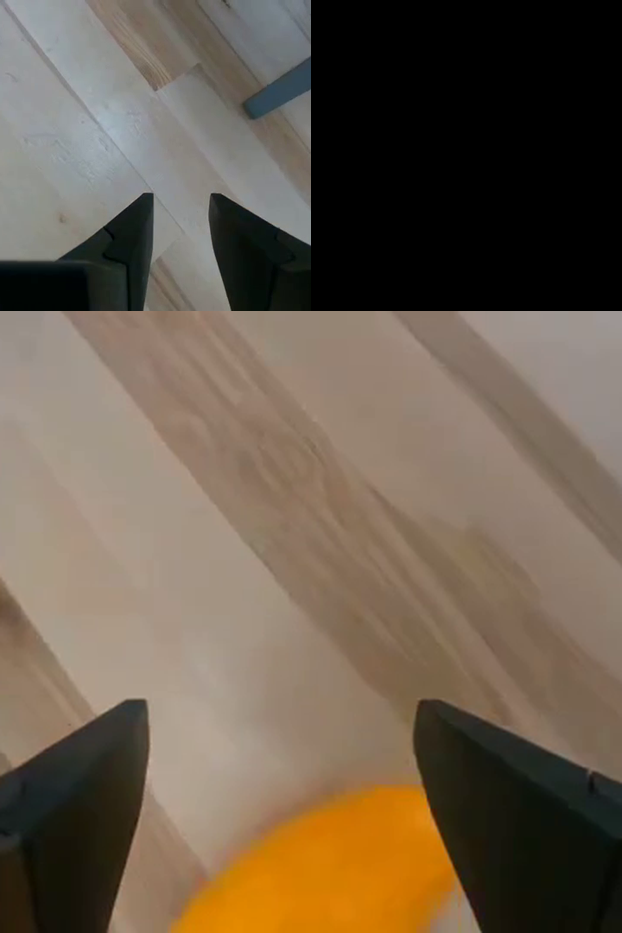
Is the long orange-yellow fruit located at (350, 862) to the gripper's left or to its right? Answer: Right
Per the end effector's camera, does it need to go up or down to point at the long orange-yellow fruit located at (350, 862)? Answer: Down
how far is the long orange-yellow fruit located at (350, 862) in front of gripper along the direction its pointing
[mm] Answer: 26 millimeters
